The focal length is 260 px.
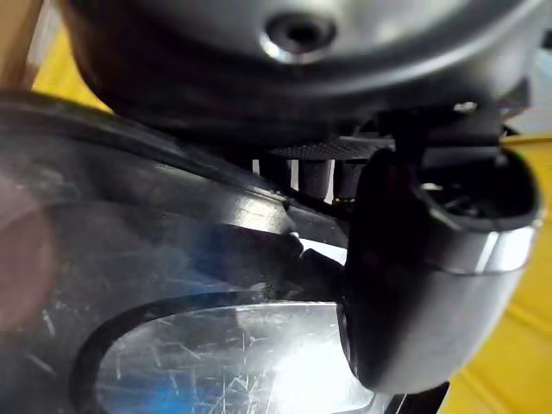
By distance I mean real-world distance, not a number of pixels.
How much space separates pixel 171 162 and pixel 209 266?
0.096ft

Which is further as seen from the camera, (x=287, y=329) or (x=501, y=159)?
(x=287, y=329)

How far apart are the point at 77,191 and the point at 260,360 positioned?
68 mm

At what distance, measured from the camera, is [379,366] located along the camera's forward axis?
0.241 feet

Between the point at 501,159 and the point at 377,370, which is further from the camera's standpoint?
the point at 377,370

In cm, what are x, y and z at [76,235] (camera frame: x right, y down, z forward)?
(-5.3, 0.4, 6.5)

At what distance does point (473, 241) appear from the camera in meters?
0.04

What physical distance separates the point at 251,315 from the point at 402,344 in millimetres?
41

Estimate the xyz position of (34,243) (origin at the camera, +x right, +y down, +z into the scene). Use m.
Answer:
(-0.060, 0.005, 0.061)

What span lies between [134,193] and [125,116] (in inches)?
0.71

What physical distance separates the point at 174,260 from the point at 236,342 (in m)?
0.03

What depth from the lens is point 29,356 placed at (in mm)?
62

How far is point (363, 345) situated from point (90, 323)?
0.247 feet

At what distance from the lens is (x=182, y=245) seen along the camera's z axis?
0.07 m

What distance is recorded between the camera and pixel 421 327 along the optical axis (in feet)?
0.20

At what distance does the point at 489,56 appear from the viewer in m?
0.05

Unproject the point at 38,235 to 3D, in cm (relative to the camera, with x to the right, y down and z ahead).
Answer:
(-5.9, 0.3, 6.1)

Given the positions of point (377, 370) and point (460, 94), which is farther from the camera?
point (377, 370)

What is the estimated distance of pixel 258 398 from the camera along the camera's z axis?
8.9 centimetres

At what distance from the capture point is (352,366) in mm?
81

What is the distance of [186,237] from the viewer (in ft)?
0.23
